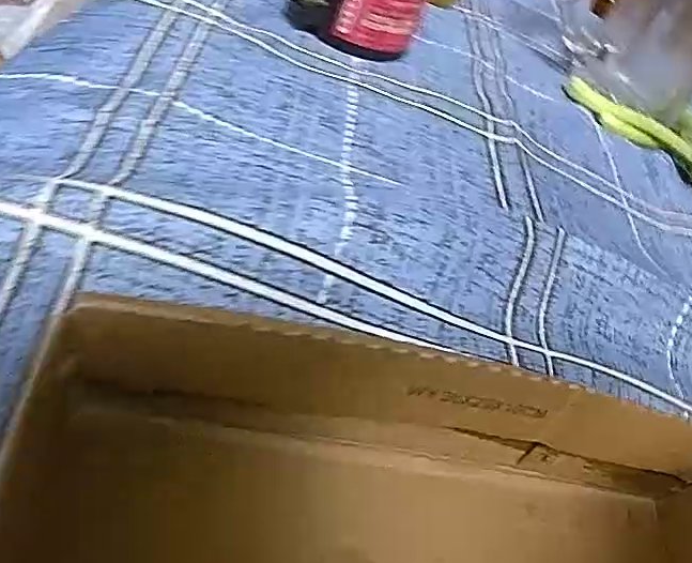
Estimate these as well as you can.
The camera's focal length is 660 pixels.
<question>Which object lies further away from the lens, the spot at x=402, y=504 or the spot at x=341, y=163?</question>
<answer>the spot at x=341, y=163</answer>
<question>Which is nearer in depth, the spot at x=167, y=401 or the spot at x=603, y=47?</question>
<answer>the spot at x=167, y=401</answer>
<question>Looking at this photo, is the spot at x=458, y=447 or the spot at x=550, y=200 farther from where the picture was taken?</question>
<answer>the spot at x=550, y=200</answer>
<question>How far off is the spot at x=157, y=530 from whoever took this picture?</question>
<answer>roughly 5.3 in</answer>
<question>How far is the spot at x=402, y=504 away from the spot at x=157, y=530?</question>
<answer>roughly 2.5 in</answer>
<question>What is the direct line distance between the spot at x=550, y=200 and the spot at x=167, y=401?</question>
<answer>roughly 8.3 in</answer>
